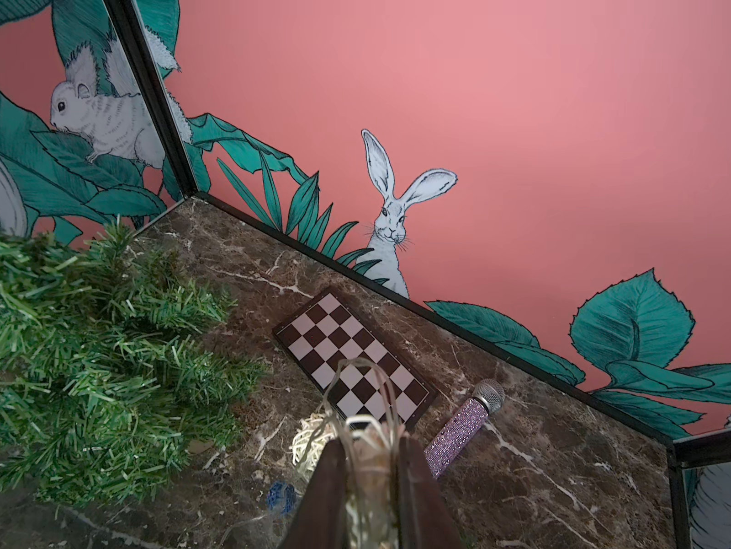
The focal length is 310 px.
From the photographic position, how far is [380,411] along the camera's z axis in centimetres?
49.7

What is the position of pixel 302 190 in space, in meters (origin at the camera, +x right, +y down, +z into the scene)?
(-0.130, -0.160, 0.638)

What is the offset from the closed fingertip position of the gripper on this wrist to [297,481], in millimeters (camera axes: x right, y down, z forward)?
(-102, 234, 356)

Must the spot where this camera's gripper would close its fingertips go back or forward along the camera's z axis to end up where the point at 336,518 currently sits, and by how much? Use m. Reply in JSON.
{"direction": "back", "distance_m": 0.033}

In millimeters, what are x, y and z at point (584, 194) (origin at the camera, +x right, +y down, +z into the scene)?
(289, -98, 406)

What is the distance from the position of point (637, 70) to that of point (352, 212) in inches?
17.01

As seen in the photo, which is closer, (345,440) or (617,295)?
(345,440)

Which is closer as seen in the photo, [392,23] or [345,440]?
[345,440]

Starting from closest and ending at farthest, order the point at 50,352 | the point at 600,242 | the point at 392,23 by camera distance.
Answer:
the point at 50,352
the point at 392,23
the point at 600,242

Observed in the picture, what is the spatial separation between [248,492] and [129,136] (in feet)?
2.20

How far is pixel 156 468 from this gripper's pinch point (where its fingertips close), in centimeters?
27.9

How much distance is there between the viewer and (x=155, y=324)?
0.28m

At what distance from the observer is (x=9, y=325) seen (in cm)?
21.8

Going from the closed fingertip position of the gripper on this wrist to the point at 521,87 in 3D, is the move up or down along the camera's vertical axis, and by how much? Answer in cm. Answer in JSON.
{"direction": "up", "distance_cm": 25.9}

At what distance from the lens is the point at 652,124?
334mm

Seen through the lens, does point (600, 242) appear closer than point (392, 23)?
No

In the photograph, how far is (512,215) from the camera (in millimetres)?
469

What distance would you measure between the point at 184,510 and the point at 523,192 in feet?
2.06

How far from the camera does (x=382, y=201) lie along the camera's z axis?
0.57 m

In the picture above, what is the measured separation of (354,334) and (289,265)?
220 mm

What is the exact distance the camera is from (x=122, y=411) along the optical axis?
0.721 feet

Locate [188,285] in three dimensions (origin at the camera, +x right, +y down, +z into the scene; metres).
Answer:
(-0.163, 0.010, 0.284)

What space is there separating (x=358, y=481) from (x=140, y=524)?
20.06 inches

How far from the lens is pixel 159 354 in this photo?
26.1 centimetres

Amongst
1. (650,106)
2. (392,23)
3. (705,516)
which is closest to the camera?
(650,106)

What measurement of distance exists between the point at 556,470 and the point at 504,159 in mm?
476

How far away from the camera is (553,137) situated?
383mm
